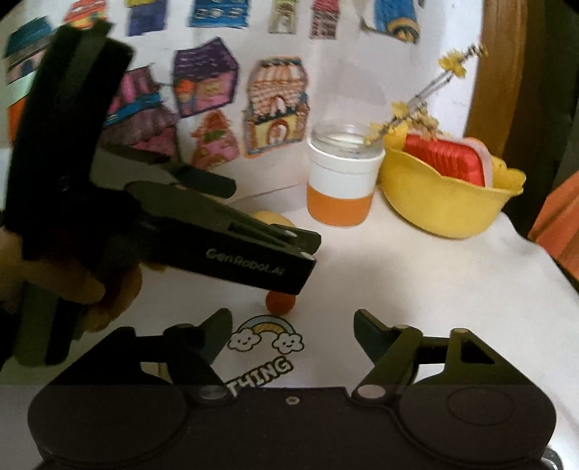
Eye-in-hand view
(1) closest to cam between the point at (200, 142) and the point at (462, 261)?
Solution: The point at (200, 142).
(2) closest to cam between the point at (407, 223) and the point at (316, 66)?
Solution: The point at (316, 66).
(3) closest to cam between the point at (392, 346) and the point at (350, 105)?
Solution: The point at (392, 346).
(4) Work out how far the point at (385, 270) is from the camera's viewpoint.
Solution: Approximately 26.6 cm.
